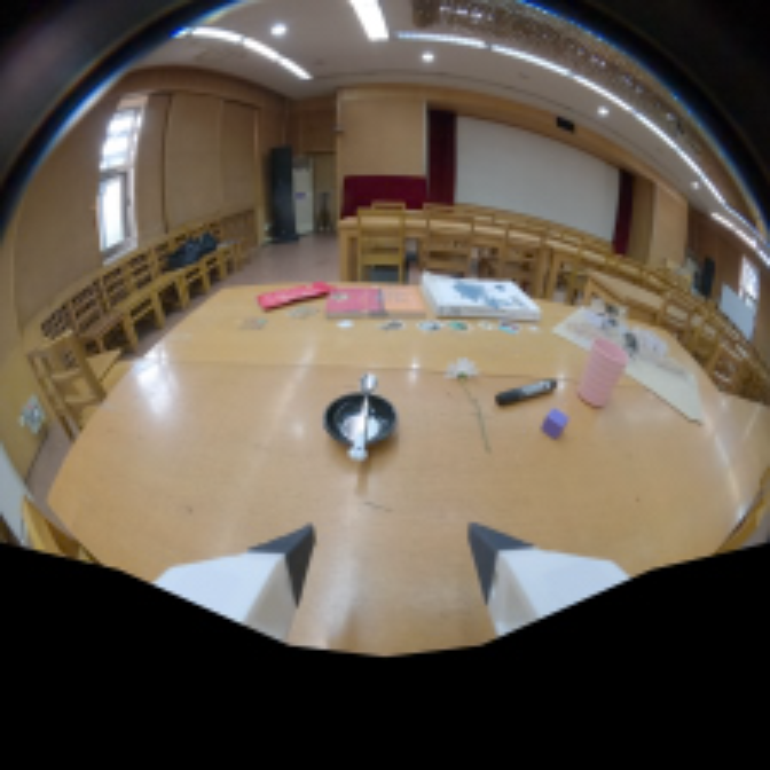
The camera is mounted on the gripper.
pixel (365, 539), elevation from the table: 0 millimeters
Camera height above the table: 292 millimeters
